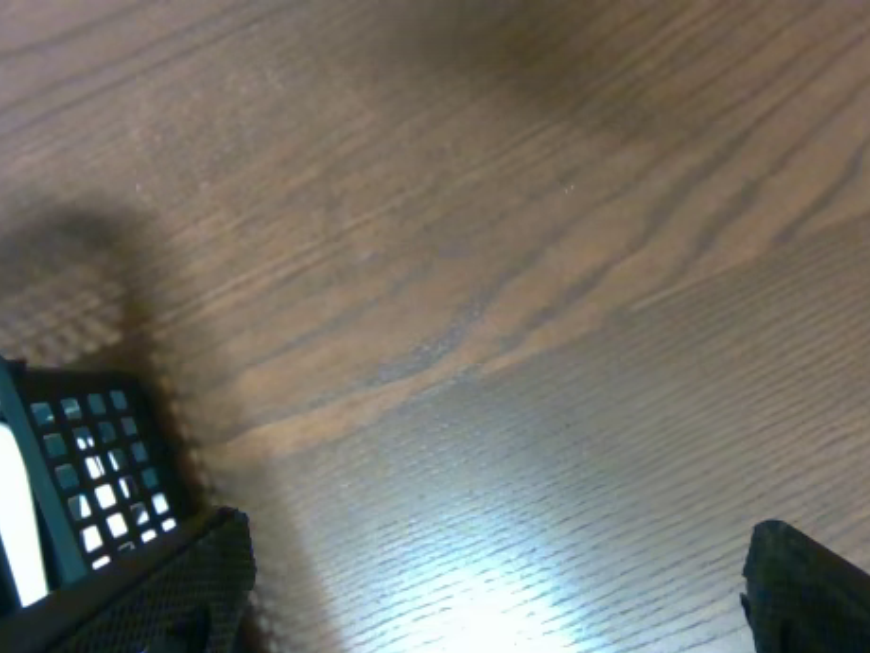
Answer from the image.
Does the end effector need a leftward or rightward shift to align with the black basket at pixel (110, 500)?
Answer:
Left, as far as I can tell.
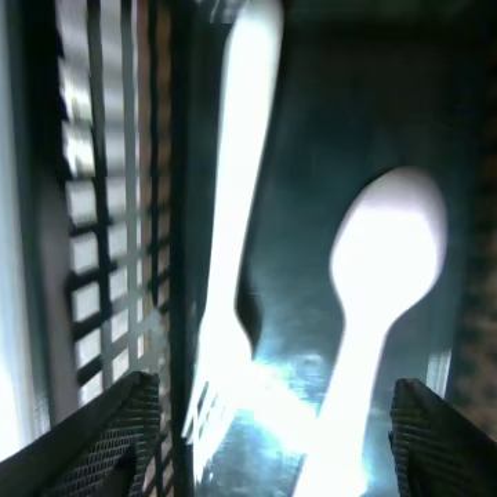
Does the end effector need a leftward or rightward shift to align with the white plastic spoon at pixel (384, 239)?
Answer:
Right, as far as I can tell.
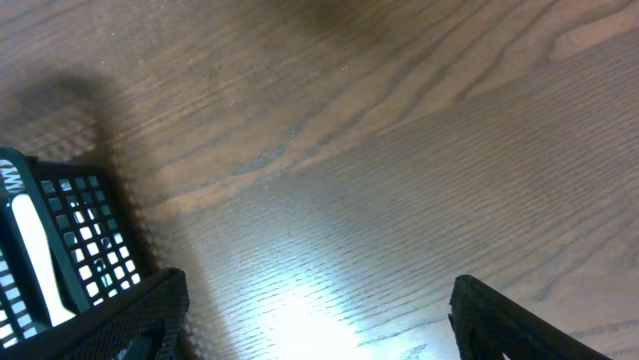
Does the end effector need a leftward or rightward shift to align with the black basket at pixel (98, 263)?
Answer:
Left, as far as I can tell.
